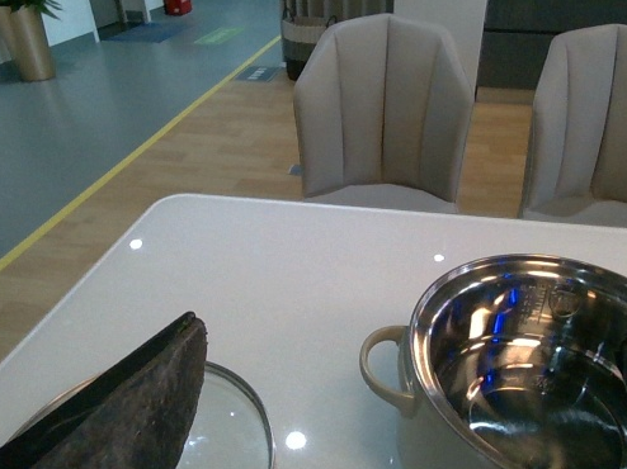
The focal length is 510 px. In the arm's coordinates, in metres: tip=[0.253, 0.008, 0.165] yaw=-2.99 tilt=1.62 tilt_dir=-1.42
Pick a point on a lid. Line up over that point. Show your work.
Lid: pixel (232, 448)
Spot straight below the gripper: below the picture
Gap right in the picture ≈ -0.121 m
Gap up in the picture ≈ 0.238 m
Picture right, in the arm's axes = (cos(yaw), sin(yaw)) = (cos(-2.99), sin(-2.99)) = (-0.989, -0.151)
Picture up, in the arm's axes = (-sin(yaw), cos(yaw)) = (0.151, -0.989)
Move = gap right * picture right + gap up * picture up = -0.121 * (-0.989, -0.151) + 0.238 * (0.151, -0.989) = (0.156, -0.217) m
Goal = tip + move = (0.253, 0.008) + (0.156, -0.217) = (0.409, -0.209) m
Distance to move = sqrt(0.156^2 + (-0.217)^2) = 0.267 m
Lined up before the move (within 0.02 m)? 0.267 >= 0.02, so no
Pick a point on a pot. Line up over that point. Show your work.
Pot: pixel (543, 389)
Spot straight below the gripper: below the picture
Gap right in the picture ≈ 0.164 m
Gap up in the picture ≈ 0.264 m
Picture right, in the arm's axes = (cos(yaw), sin(yaw)) = (cos(-2.99), sin(-2.99)) = (-0.989, -0.151)
Picture up, in the arm's axes = (-sin(yaw), cos(yaw)) = (0.151, -0.989)
Move = gap right * picture right + gap up * picture up = 0.164 * (-0.989, -0.151) + 0.264 * (0.151, -0.989) = (-0.122, -0.286) m
Goal = tip + move = (0.253, 0.008) + (-0.122, -0.286) = (0.131, -0.278) m
Distance to move = sqrt((-0.122)^2 + (-0.286)^2) = 0.311 m
Lined up before the move (within 0.02 m)? 0.311 >= 0.02, so no
